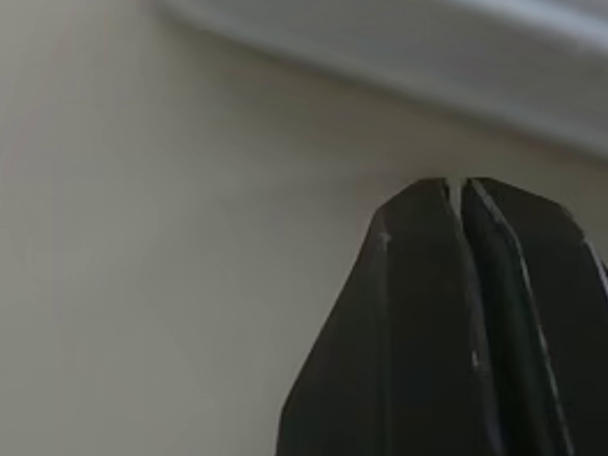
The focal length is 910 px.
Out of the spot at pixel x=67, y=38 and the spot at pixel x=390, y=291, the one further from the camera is the spot at pixel x=67, y=38.
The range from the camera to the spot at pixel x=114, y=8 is 0.108 meters.
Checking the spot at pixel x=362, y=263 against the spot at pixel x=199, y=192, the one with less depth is the spot at pixel x=362, y=263.
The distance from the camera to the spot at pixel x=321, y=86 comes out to 0.105 meters.
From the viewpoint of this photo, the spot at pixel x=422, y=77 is 0.097 meters away.
